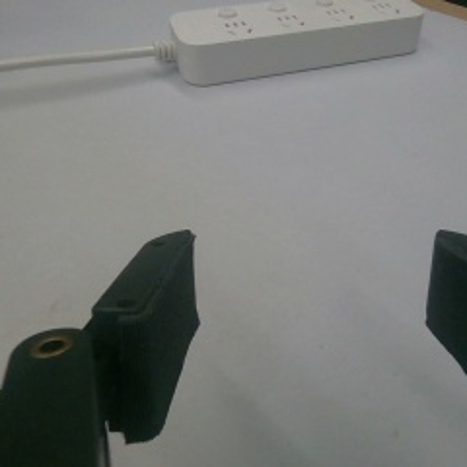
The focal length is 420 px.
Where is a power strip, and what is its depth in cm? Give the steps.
Pixel: (259, 39)
Endpoints: (176, 51), (421, 18)
Size in pixels = sqrt((421 - 176)^2 + (51 - 18)^2) = 247 px
True size ≈ 19.2 cm
Distance = focal length * true size / size in pixels = 420 * 19.2 / 247 = 32.6 cm
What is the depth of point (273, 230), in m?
0.208
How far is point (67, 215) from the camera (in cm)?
21.4
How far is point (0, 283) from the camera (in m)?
0.184
